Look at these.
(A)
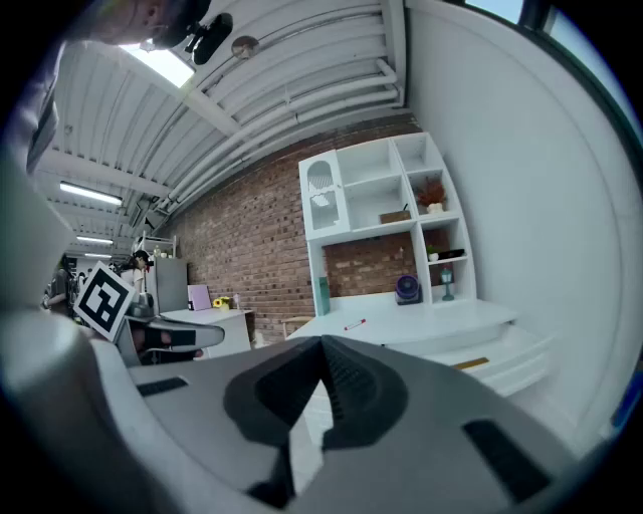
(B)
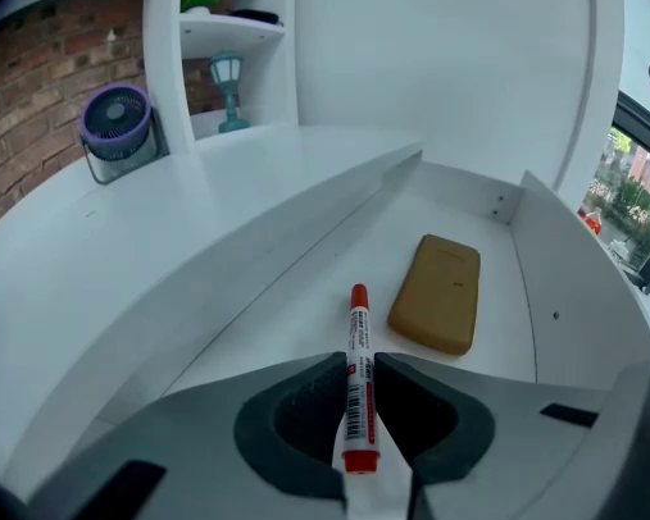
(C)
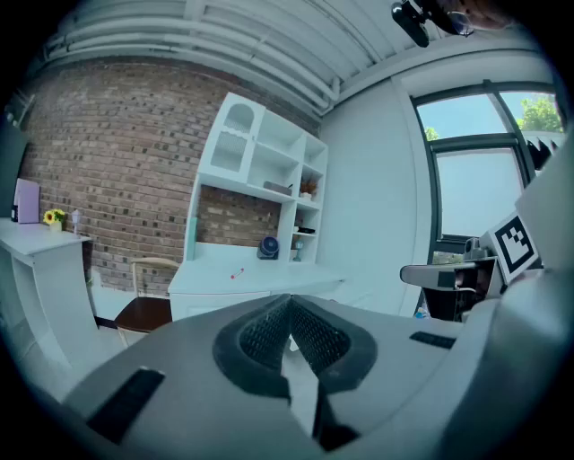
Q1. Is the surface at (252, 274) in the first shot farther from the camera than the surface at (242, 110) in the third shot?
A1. Yep

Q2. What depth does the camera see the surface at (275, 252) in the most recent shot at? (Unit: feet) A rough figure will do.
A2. ~4 ft

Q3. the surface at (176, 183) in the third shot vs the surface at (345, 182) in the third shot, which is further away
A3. The surface at (345, 182) in the third shot

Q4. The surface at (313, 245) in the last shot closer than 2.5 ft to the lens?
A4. Nope

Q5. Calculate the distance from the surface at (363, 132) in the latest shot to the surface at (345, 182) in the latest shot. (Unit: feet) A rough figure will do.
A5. ~2 ft

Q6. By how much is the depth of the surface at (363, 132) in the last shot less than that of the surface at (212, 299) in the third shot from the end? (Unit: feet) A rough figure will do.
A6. 2 ft

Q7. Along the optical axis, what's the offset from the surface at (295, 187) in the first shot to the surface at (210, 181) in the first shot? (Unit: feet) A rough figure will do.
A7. ~1 ft

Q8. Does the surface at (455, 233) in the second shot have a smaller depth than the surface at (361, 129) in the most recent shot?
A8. Yep

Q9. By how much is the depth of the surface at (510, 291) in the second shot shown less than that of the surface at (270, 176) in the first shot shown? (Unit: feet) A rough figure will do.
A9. 4 ft

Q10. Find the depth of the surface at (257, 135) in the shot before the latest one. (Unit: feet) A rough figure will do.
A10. ~1 ft

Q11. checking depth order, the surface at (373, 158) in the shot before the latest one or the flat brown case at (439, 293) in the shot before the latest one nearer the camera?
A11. The surface at (373, 158) in the shot before the latest one

